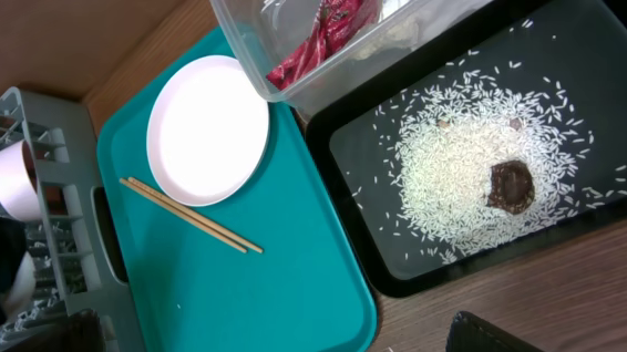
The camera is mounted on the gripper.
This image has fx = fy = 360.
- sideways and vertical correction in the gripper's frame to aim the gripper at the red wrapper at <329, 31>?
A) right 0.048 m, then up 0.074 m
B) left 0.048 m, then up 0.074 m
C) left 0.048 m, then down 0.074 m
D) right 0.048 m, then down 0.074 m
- A
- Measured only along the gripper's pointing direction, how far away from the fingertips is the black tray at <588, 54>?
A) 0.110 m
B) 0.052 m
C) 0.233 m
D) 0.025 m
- C
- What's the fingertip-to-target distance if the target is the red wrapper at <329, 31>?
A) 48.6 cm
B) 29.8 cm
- B
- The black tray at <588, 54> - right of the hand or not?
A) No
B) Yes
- B
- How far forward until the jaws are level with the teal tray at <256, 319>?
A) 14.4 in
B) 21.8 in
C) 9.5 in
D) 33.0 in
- C
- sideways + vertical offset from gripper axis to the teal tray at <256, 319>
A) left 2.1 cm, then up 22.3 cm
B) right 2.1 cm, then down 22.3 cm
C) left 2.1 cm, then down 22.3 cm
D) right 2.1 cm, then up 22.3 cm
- C
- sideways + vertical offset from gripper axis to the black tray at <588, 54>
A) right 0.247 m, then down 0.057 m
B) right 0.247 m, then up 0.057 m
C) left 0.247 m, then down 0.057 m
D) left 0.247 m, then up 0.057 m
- B
